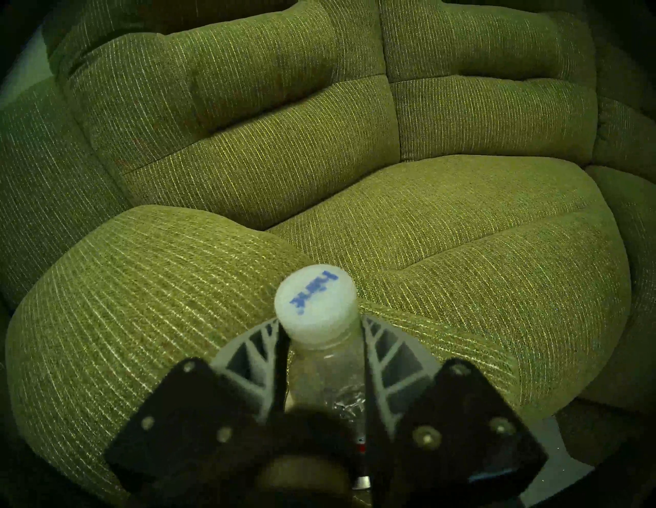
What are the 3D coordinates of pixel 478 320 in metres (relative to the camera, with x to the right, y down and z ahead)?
(0.168, 0.073, 0.262)

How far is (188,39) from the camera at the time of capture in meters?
0.344

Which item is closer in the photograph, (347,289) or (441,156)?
(347,289)

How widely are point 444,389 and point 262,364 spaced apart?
58 millimetres

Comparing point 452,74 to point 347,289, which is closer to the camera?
point 347,289

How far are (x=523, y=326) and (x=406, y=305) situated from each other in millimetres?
134

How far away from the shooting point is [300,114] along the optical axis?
0.483 m

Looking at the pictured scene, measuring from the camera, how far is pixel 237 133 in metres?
0.446

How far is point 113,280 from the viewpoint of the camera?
18.7 centimetres

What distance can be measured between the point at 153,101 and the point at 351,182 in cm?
41.3

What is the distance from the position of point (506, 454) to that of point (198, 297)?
0.186m

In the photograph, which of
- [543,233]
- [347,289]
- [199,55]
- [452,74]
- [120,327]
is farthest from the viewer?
[452,74]

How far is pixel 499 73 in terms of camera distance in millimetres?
529

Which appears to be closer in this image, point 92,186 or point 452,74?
point 92,186

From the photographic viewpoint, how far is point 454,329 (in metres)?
0.200

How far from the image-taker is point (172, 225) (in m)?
0.244

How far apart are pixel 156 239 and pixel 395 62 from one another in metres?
0.644

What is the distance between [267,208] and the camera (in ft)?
1.597

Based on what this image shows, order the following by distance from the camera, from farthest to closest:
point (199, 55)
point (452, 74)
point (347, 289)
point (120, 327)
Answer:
point (452, 74), point (199, 55), point (120, 327), point (347, 289)

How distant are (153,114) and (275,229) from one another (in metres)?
0.285

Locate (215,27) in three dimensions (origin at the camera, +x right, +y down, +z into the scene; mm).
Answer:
(-202, -413, 366)

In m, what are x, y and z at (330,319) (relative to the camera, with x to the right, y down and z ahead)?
(0.002, 0.025, 0.097)

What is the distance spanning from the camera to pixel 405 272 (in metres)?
0.329
